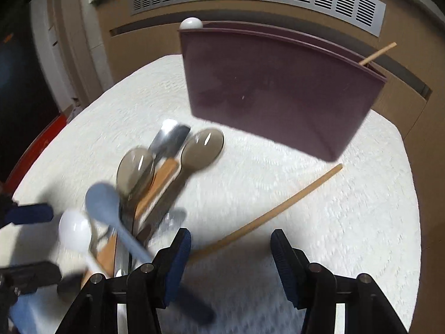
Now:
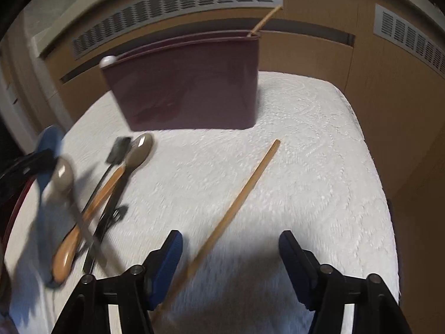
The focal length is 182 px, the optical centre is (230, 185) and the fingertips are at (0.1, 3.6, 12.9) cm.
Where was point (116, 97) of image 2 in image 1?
[184, 69]
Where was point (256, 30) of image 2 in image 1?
[370, 60]
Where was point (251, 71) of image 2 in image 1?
[365, 111]
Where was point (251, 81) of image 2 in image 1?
[360, 120]
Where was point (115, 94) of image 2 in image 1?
[185, 66]
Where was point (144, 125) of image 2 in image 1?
[210, 114]
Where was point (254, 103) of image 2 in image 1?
[349, 141]
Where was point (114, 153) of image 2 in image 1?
[165, 140]
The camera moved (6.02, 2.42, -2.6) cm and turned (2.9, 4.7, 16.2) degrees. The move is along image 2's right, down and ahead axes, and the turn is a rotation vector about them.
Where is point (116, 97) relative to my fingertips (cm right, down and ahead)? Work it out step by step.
Match in image 1: (184, 69)
Lens distortion: too large to triangulate
Estimated depth ≈ 17.5 cm
Right of the camera ≈ -14.2 cm
Down from the camera ≈ -11.0 cm
Offset = (right, down, depth) − fingertips = (-14.2, -11.0, 17.5) − (0.1, 3.6, 12.9) = (-14.3, -14.6, 4.6) cm
Would the fingertips close on that exact spot? no
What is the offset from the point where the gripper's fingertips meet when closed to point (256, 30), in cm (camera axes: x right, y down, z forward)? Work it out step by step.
Match in image 1: (370, 60)
Lens distortion: too large to triangulate
Estimated depth ≈ 15.3 cm
Right of the camera ≈ 3.1 cm
Down from the camera ≈ -18.1 cm
Offset = (right, down, depth) − fingertips = (3.1, -18.1, 15.3) − (0.1, 3.6, 12.9) = (3.0, -21.7, 2.4) cm
Would the fingertips close on that exact spot? no
